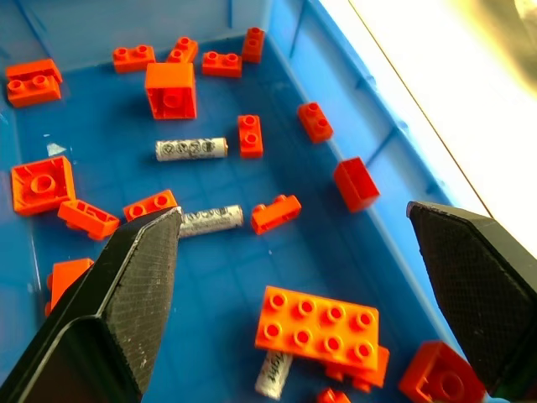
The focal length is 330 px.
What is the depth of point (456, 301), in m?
0.077
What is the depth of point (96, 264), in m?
0.066
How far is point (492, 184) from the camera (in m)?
0.243
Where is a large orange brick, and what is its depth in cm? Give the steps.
Location: (318, 324)
Opposite edges: (260, 316), (378, 340)
Apparent span = √((378 − 260)² + (340 − 316)²) = 120 px
Physical span ≈ 5.9 cm
Distance from the camera = focal length × physical span / apparent span = 330 × 5.9 / 120 = 16.2 cm
